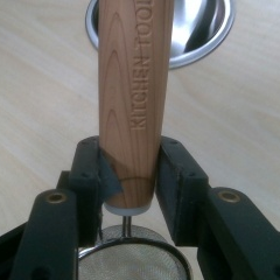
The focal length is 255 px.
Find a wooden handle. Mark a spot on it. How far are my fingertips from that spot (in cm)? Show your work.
Where the fingertips would meet: at (123, 154), depth ≈ 11.2 cm
Wooden handle: at (132, 88), depth ≈ 7.8 cm
Forward = object depth − fingertip depth = 7.8 − 11.2 = -3.4 cm
Right of the fingertips ≈ 0.0 cm
Down from the fingertips ≈ -2.2 cm
Distance = √(forward² + right² + down²) = √((-3.4)² + 0.0² + (-2.2)²) = 4.0 cm
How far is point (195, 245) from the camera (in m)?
0.078
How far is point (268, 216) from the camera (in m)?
0.178
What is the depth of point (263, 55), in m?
0.224
